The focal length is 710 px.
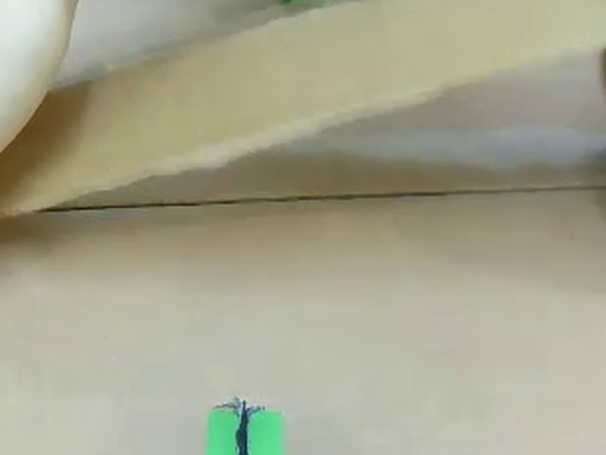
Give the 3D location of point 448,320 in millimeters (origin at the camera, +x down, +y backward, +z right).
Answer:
(24, -184, 39)

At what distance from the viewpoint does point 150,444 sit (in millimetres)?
159

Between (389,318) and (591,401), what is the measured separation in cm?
5.8

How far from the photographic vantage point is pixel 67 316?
0.586 feet

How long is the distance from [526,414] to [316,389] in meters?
0.05

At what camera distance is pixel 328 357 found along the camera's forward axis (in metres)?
0.17

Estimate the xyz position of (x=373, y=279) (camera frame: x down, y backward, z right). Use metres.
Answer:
(0.014, -0.193, 0.019)

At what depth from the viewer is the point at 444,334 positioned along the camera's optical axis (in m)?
0.18

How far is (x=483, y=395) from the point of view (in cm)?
17.0

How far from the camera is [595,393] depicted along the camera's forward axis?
172mm

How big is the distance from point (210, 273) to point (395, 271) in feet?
0.17

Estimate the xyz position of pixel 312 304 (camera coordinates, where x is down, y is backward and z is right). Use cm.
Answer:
(2.0, -18.6, 0.3)

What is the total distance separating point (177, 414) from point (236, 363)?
0.065 ft

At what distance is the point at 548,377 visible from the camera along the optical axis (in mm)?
174

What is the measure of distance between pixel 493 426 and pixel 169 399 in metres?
0.08

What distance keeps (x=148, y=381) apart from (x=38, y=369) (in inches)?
1.14

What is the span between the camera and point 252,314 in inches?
7.18

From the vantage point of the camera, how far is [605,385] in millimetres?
174
